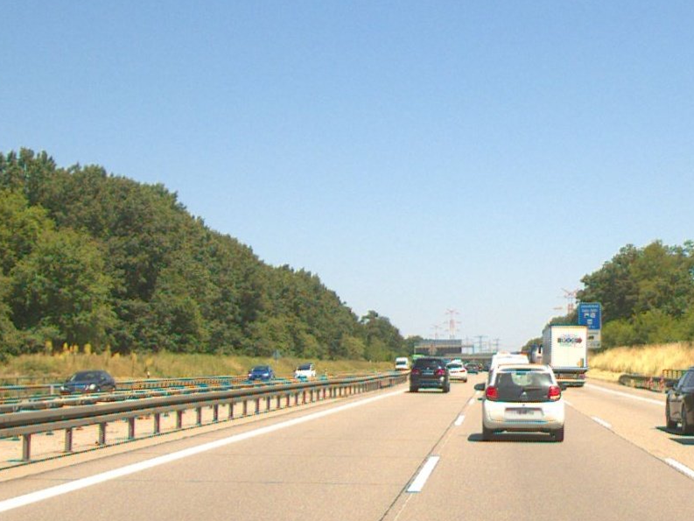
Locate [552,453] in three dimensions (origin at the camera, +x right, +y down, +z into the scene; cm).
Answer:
(356, 319, 2432)

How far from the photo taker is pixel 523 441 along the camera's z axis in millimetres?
27428

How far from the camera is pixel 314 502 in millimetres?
15540

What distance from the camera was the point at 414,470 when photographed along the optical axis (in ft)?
66.2

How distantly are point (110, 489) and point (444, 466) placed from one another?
5952 millimetres

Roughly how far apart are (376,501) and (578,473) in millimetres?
4746

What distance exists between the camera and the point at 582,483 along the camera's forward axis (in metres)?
17.8

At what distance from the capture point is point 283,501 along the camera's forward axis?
51.5ft

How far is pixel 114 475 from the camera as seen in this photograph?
62.8 ft

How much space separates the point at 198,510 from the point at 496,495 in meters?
3.66

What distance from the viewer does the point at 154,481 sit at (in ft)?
60.5

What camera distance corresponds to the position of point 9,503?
50.2ft

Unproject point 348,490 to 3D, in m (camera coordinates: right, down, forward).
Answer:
(0.02, 2.63, 16.93)

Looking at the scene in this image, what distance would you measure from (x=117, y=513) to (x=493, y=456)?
10137 millimetres

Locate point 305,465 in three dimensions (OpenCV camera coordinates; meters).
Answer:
(-0.61, 2.89, 21.09)

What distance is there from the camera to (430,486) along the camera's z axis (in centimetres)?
1775
